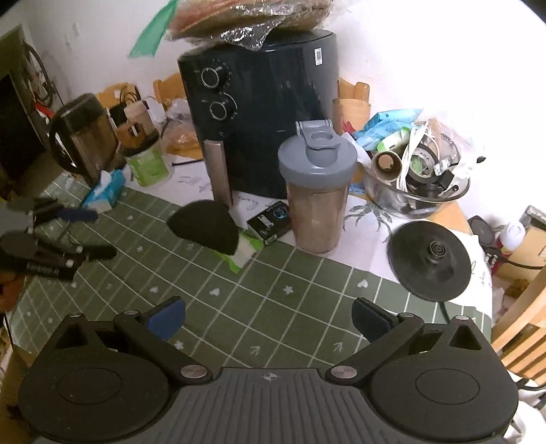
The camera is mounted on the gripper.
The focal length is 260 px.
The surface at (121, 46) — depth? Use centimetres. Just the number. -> 75.3
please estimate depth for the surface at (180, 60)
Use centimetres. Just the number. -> 31.2
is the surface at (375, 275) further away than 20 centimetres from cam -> Yes.
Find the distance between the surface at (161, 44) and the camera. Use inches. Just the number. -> 26.9
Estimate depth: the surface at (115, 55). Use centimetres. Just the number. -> 80.7
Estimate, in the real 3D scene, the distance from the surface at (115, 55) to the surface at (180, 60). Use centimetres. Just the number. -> 95.7
